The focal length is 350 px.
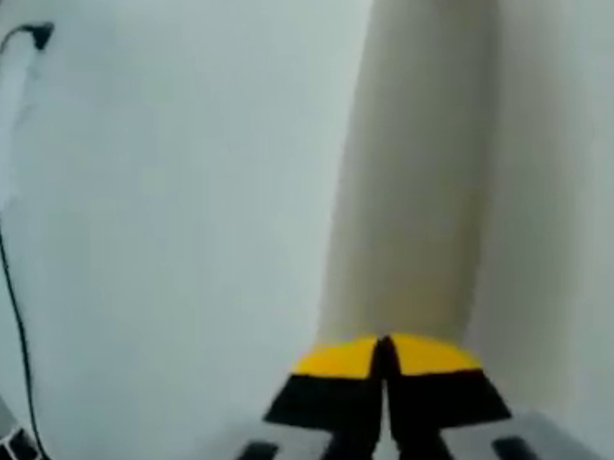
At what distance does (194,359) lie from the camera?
0.189m

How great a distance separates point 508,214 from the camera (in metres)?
0.134

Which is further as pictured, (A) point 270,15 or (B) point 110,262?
(B) point 110,262

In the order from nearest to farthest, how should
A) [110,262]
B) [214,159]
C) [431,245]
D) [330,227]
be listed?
[431,245] < [330,227] < [214,159] < [110,262]

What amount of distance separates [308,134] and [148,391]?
7.87 inches

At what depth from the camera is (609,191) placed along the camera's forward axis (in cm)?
11.5

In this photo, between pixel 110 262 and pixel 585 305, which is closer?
pixel 585 305

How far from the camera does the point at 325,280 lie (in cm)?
15.4

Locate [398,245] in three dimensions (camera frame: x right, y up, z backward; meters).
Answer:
(0.031, -0.006, -0.115)

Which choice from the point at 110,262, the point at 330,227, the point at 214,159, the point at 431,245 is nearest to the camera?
the point at 431,245

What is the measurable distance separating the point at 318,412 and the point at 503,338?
10.4cm

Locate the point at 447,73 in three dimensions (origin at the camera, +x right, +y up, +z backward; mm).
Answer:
(52, 60, -115)

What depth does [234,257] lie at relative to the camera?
17.8 centimetres

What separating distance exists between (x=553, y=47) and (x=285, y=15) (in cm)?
14.9

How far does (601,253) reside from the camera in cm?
11.7

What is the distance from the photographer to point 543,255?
0.128 m

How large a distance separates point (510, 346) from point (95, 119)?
1.008 feet

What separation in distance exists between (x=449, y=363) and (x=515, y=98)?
0.123m

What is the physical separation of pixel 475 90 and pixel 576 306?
0.110 metres

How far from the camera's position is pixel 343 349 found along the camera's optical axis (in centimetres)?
9.7

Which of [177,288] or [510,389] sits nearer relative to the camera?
[510,389]

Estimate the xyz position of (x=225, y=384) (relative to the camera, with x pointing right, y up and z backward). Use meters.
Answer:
(-0.050, -0.088, -0.182)

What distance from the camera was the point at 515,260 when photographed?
0.435 feet
